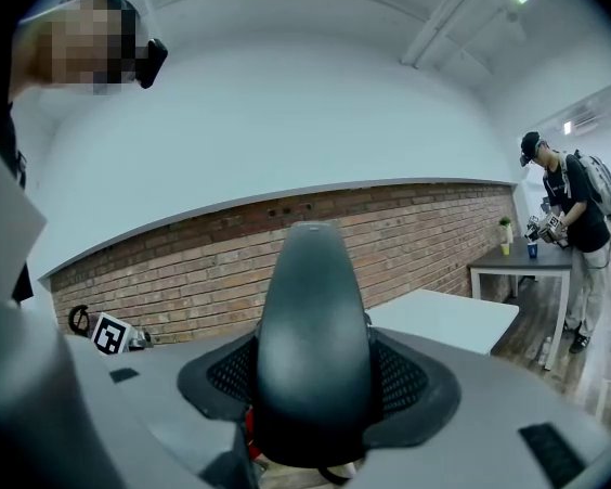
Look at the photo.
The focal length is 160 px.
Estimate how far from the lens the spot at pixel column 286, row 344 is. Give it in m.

0.082 m.

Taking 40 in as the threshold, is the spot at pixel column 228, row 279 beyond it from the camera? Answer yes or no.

No.

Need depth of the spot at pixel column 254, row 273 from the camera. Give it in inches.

30.4 in.

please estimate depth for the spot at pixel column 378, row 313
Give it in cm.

74.8 cm.

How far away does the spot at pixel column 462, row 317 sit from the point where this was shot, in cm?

45.1 cm.

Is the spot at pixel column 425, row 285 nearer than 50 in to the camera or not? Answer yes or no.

Yes.

